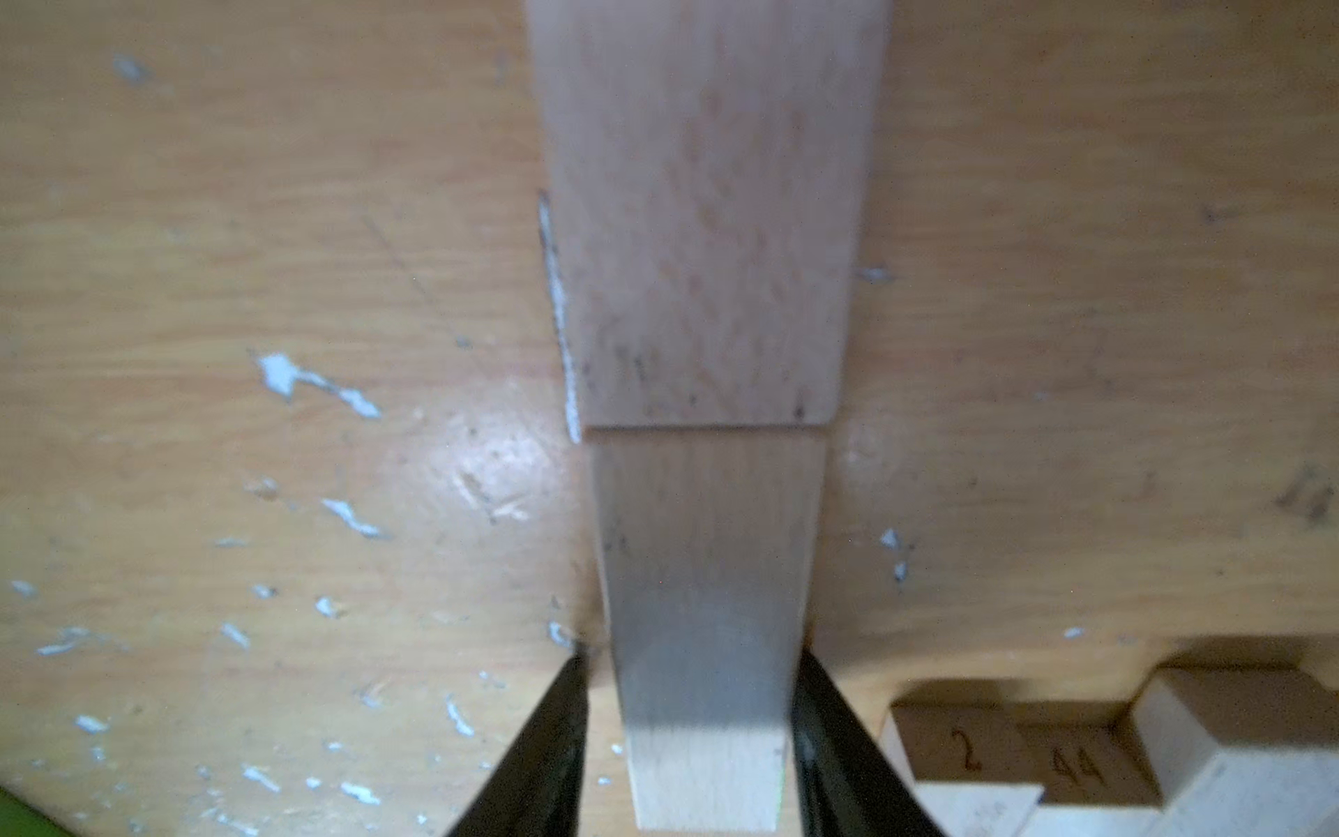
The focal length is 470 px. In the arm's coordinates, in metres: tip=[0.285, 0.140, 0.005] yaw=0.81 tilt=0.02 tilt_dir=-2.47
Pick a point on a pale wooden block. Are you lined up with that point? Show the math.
Pale wooden block: pixel (955, 751)
Going straight down, the gripper lands at: (675, 683)
Error right in the image ≈ 0.054 m
Error up in the image ≈ -0.004 m
Image right, in the arm's axes = (cos(yaw), sin(yaw)) = (cos(0.81), sin(0.81)) = (0.689, 0.724)
Image up, in the arm's axes = (-sin(yaw), cos(yaw)) = (-0.724, 0.689)
Move = error right × image right + error up × image up = 0.054 × (0.689, 0.724) + (-0.004) × (-0.724, 0.689) = (0.040, 0.036) m
Goal = tip + move = (0.285, 0.140) + (0.040, 0.036) = (0.325, 0.176) m
Distance to move = √(0.040² + 0.036²) = 0.054 m
Lined up (within 0.02 m)? 0.054 ≥ 0.02, so no
